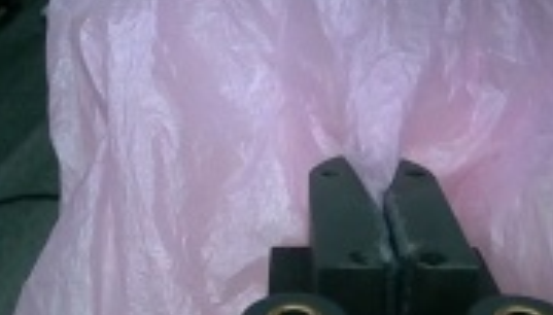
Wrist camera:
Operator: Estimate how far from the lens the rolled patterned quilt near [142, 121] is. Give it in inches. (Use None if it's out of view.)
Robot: None
Operator: How far is the point at [322, 94] from me, looking through this camera, in inches?
Robot: Looking through the camera, the point at [322, 94] is about 5.7 inches away.
Operator: Can you tell how far the point at [307, 121] is from the camera, in inches?
Robot: The distance from the camera to the point at [307, 121] is 5.6 inches.
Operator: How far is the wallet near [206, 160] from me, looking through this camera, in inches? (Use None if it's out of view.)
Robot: None
Operator: What's the distance between the bag near [332, 54] and the point at [396, 236], in inches? (Use None if it's out of view.)
Robot: The bag near [332, 54] and the point at [396, 236] are 2.8 inches apart.
